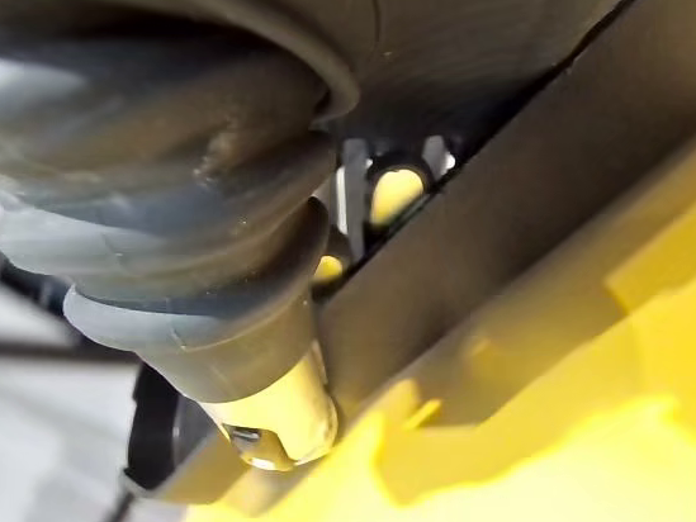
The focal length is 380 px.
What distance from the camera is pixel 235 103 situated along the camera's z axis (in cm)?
5.2

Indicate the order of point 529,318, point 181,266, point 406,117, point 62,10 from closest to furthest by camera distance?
point 62,10
point 181,266
point 406,117
point 529,318

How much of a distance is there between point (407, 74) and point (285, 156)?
42 mm

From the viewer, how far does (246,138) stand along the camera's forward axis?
0.189 feet

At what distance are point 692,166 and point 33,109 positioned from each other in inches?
6.16

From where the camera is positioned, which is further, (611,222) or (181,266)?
(611,222)

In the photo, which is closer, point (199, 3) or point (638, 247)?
point (199, 3)

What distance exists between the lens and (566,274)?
136 millimetres

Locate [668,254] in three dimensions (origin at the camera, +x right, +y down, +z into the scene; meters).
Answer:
(0.103, -0.002, 0.126)

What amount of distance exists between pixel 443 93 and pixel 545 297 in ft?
0.274

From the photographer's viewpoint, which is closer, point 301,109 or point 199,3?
point 199,3

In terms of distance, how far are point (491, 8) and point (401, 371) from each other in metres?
0.106

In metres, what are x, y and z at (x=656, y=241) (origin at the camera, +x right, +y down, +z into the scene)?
(0.098, -0.006, 0.125)

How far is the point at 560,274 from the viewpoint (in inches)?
5.32

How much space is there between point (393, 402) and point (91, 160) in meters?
0.124

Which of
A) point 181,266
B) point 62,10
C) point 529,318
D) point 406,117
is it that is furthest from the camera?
point 529,318

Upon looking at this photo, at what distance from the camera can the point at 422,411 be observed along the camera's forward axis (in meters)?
0.148

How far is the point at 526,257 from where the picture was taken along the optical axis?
0.418ft

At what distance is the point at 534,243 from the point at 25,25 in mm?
127

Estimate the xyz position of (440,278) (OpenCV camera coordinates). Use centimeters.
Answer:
(3.0, 0.6, 12.4)

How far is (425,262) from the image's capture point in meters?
0.119

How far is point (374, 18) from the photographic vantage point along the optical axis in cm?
6.7

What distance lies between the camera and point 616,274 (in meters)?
0.136
